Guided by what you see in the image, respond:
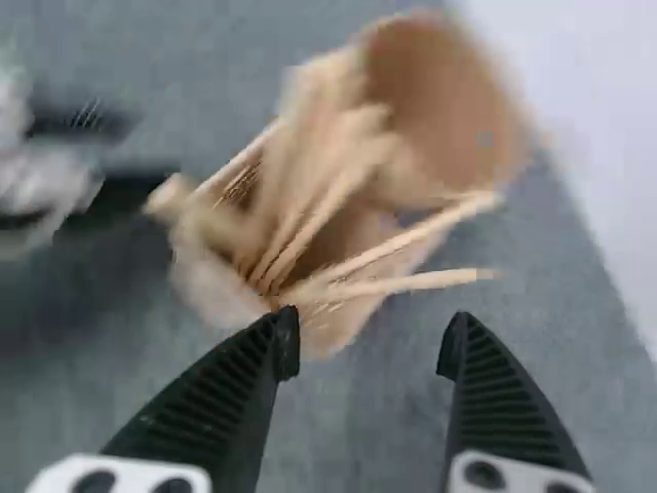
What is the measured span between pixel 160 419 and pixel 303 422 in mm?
256

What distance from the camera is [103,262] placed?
300 mm

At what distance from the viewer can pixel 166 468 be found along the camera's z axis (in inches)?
2.89

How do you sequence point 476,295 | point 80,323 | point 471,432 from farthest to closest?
point 476,295 → point 80,323 → point 471,432

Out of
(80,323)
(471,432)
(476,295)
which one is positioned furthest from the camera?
(476,295)

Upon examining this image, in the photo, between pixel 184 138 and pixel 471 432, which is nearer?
pixel 471 432

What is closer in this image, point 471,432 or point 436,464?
point 471,432

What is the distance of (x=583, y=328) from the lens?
433 mm

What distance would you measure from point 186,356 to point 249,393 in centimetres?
22.5

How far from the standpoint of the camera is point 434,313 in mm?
378

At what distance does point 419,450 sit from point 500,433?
297 millimetres

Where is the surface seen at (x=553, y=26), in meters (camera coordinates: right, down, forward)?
(0.200, -0.187, 0.405)

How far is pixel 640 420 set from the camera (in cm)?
44.0

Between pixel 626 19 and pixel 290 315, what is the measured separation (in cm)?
38.8

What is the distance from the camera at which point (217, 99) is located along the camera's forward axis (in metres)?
0.35

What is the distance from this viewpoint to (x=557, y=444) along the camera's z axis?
0.08 metres

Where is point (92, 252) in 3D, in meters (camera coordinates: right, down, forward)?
(-0.147, 0.006, 0.299)

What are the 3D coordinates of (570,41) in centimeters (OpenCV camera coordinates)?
(21.1, -17.2, 40.0)

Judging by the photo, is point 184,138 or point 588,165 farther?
point 588,165

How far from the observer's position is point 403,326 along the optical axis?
366mm

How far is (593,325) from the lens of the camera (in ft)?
1.44

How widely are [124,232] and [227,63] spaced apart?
153 mm

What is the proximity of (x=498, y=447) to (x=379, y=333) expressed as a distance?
0.913ft
